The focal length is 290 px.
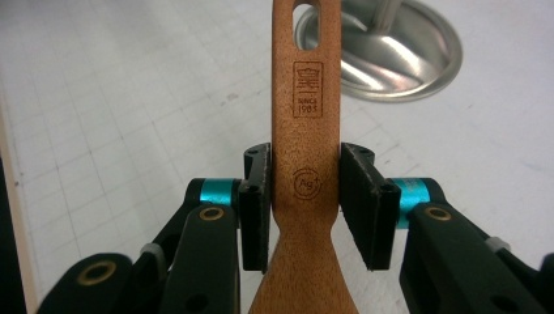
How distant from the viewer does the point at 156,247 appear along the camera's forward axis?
0.064 meters

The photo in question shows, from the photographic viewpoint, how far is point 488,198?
180 mm

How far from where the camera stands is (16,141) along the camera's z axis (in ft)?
0.698

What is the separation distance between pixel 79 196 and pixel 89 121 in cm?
6.5

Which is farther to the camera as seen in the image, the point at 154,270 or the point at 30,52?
the point at 30,52

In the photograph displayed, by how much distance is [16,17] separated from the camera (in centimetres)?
29.0

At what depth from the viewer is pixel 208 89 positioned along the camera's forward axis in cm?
23.4

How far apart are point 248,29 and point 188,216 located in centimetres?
24.5

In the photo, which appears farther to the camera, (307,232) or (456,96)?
(456,96)

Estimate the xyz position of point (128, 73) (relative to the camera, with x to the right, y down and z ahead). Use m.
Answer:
(-0.128, -0.072, 0.245)

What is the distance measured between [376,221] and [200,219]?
0.141 feet

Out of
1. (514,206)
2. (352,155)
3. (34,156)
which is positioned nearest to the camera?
(352,155)

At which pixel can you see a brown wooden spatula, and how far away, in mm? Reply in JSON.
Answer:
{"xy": [307, 123], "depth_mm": 90}

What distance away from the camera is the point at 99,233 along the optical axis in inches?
6.94

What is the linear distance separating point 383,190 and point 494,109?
209mm

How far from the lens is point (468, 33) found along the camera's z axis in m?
0.260

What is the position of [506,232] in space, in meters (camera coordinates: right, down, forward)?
(0.138, 0.046, 0.170)

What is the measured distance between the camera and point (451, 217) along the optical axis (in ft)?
0.214
